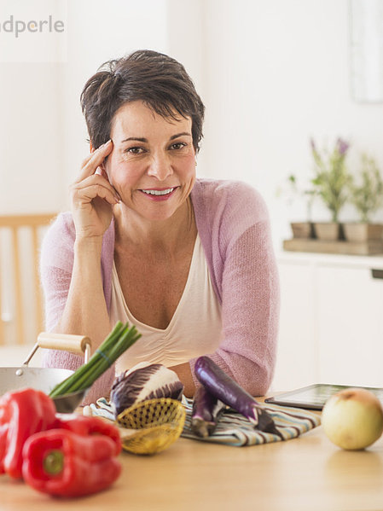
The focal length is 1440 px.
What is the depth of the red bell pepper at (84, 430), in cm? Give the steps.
Edge pixels: (56, 415), (121, 444)
Actual size ≈ 7.0 cm
Size in pixels = √((121 - 56)² + (444 - 415)²) = 71 px
Depth = focal length × actual size / size in pixels = 1440 × 7.0 / 71 = 142.0 cm
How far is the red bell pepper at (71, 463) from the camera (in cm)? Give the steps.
Edge pixels: (22, 465), (121, 465)
Actual size ≈ 9.4 cm
Size in pixels = 121 - 22 = 99 px
Depth = focal length × actual size / size in pixels = 1440 × 9.4 / 99 = 136.7 cm
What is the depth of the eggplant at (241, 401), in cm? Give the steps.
Edge pixels: (192, 430), (277, 430)
Actual size ≈ 9.3 cm
Size in pixels = 277 - 192 = 85 px
Depth = focal length × actual size / size in pixels = 1440 × 9.3 / 85 = 157.6 cm
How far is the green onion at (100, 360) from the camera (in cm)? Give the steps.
Edge pixels: (53, 398), (129, 324)
Actual size ≈ 11.0 cm
Size in pixels = √((129 - 53)² + (398 - 324)²) = 106 px
Depth = focal length × actual size / size in pixels = 1440 × 11.0 / 106 = 149.4 cm
